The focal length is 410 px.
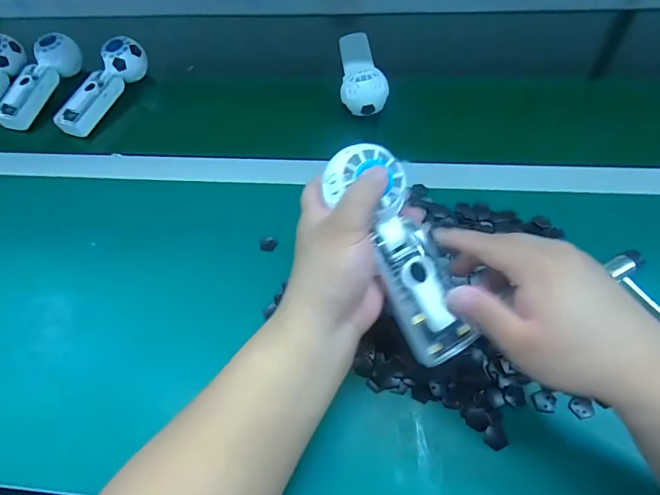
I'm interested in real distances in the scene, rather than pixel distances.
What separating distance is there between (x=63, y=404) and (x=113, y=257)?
0.18 metres

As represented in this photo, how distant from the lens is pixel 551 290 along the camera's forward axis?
0.813ft

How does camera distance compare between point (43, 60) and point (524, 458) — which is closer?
point (524, 458)

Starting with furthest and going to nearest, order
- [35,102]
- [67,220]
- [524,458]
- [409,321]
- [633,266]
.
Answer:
[35,102] > [67,220] > [633,266] > [524,458] > [409,321]

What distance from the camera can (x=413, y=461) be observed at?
0.35 meters

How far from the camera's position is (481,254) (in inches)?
11.24

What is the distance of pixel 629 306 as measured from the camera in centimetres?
25.7

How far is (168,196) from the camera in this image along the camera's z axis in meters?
0.59

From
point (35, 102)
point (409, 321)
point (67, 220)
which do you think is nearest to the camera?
point (409, 321)

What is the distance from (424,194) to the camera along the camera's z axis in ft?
1.60

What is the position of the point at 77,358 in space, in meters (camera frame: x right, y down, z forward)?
(-0.284, 0.124, 0.461)

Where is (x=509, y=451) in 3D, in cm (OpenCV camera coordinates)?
(15.4, 17.5, 35.2)

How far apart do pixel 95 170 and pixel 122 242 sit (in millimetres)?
105

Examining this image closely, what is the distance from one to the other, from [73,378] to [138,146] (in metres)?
0.33

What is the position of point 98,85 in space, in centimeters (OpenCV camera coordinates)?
(-33.1, -23.2, 58.9)

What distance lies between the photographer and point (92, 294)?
0.49 metres

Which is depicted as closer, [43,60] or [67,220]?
[67,220]

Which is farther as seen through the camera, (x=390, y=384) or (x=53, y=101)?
(x=53, y=101)

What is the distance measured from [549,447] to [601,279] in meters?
0.18

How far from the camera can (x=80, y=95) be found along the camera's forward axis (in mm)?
582

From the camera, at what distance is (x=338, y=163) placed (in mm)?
302

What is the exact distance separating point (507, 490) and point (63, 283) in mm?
501
